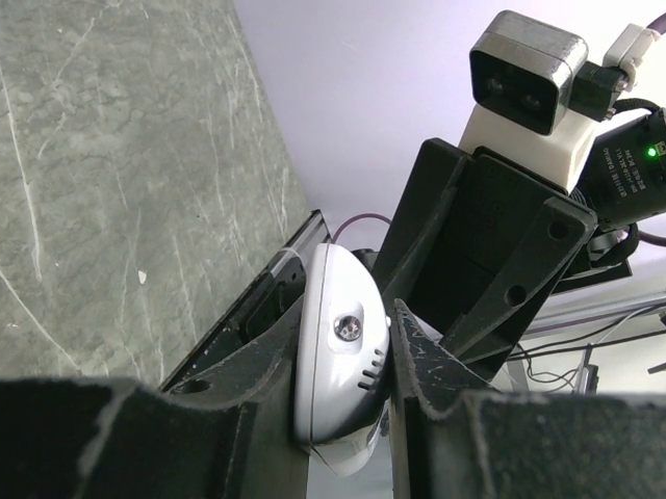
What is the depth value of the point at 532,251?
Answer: Around 7.3 in.
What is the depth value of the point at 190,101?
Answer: Around 18.9 in.
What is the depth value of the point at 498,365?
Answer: Around 8.8 in.
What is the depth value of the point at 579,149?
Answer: Around 7.2 in.
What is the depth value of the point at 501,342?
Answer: Around 8.4 in.
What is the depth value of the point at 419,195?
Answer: Around 8.3 in.
